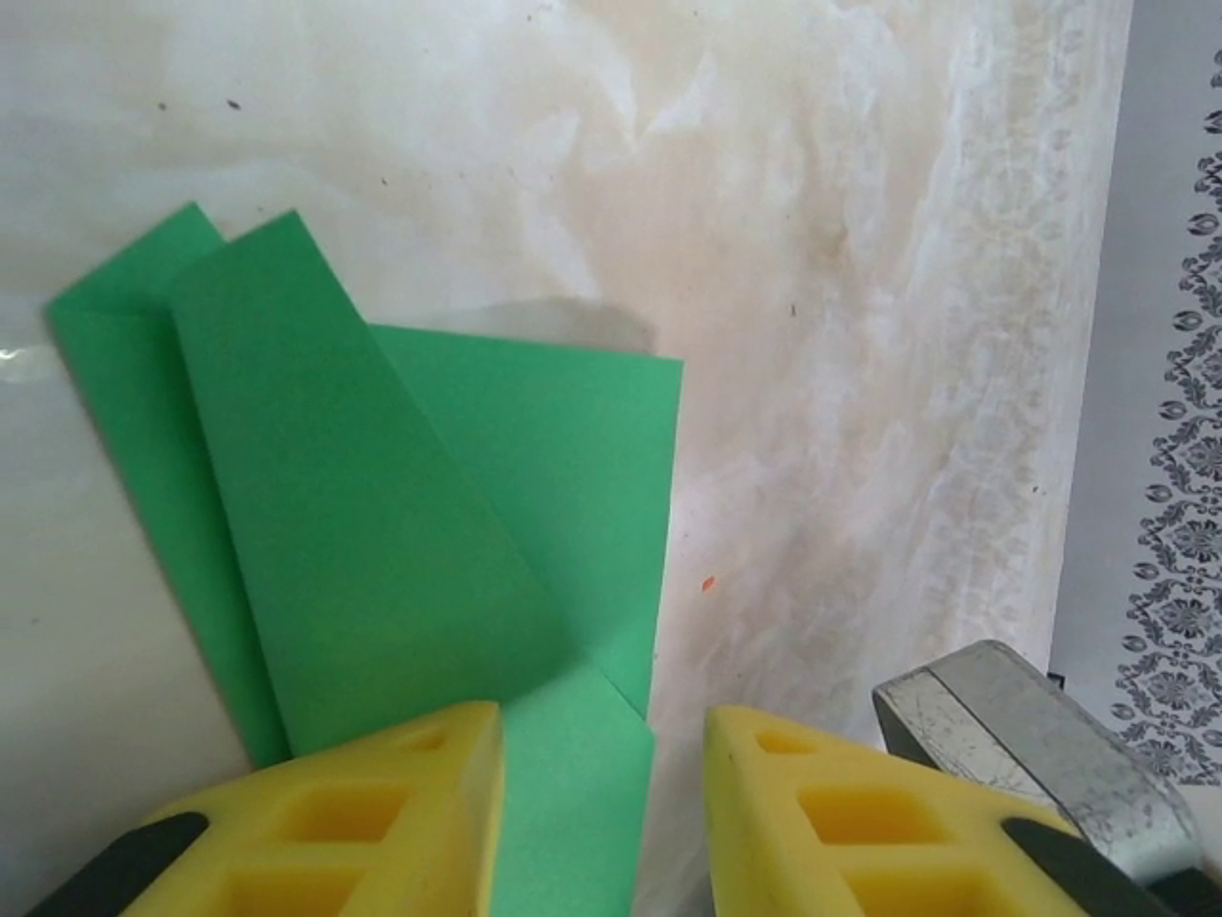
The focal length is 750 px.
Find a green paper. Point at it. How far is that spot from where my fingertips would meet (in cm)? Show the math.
Where the fingertips would meet: at (605, 739), depth ≈ 9.4 cm
Green paper: at (392, 591), depth ≈ 8.2 cm
Ahead = object depth − fingertip depth = 8.2 − 9.4 = -1.2 cm
Right of the fingertips ≈ -2.3 cm
Down from the fingertips ≈ -2.1 cm
Total distance = √(ahead² + right² + down²) = √((-1.2)² + (-2.3)² + (-2.1)²) = 3.3 cm
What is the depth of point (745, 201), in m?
0.131
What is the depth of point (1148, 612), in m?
0.535
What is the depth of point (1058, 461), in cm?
43.0
